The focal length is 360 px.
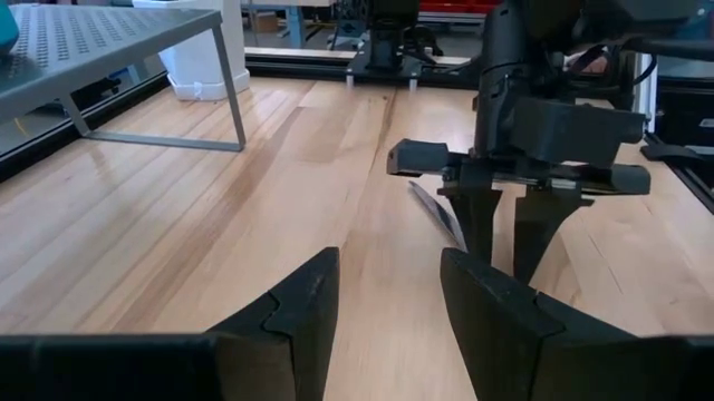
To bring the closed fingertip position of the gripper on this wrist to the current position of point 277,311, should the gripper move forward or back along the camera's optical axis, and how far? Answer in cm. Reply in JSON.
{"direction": "back", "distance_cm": 4.2}

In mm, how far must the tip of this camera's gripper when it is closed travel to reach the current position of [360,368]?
140

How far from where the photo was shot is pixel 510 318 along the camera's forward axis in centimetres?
6.7

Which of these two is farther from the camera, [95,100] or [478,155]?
[95,100]

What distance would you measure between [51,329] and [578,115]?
0.357 m

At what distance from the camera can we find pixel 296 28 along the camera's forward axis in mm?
1975

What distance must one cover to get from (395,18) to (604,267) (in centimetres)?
46.5

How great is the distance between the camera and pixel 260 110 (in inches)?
20.85

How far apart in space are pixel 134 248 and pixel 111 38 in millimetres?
167

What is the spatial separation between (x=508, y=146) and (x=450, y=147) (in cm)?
20.2

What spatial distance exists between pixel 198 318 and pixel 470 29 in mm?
4028

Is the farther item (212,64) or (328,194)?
(212,64)

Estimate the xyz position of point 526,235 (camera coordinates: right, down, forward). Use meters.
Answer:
(0.123, 0.024, 0.266)

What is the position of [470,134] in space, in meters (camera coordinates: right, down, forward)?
(0.143, -0.090, 0.469)

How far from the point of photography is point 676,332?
24.1 centimetres

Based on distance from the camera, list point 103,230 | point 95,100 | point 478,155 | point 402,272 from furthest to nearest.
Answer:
point 95,100, point 103,230, point 402,272, point 478,155

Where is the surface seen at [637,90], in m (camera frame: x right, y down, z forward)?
(0.385, -0.157, 0.495)

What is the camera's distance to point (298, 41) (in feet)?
6.785

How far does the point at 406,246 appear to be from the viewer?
12.06 inches

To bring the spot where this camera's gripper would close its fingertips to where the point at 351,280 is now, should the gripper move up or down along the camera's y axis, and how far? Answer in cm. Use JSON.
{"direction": "down", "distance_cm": 4.0}

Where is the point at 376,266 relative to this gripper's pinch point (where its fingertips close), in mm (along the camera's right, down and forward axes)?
(3, 31, 179)

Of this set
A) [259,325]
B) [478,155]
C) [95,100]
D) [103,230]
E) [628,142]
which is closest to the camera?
[259,325]

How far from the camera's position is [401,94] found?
22.74 inches

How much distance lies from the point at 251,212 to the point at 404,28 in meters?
0.415

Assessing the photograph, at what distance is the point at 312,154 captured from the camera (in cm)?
43.1

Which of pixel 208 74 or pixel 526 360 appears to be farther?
pixel 208 74

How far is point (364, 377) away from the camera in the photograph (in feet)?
0.716
